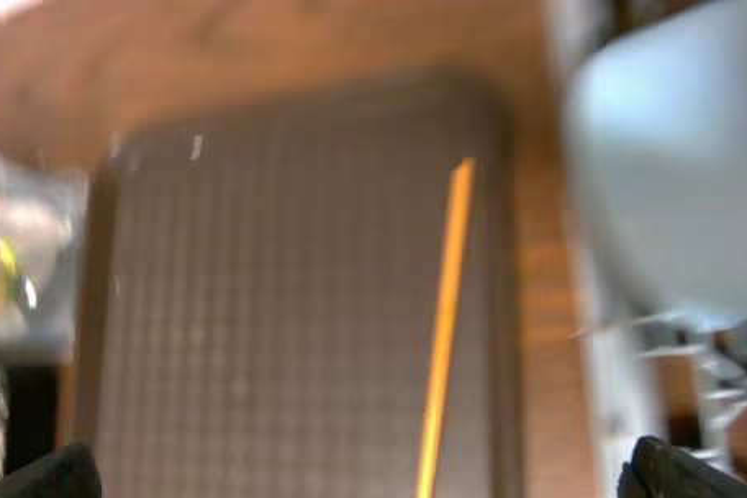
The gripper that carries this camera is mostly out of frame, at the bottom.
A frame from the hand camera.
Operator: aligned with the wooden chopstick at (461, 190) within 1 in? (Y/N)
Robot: N
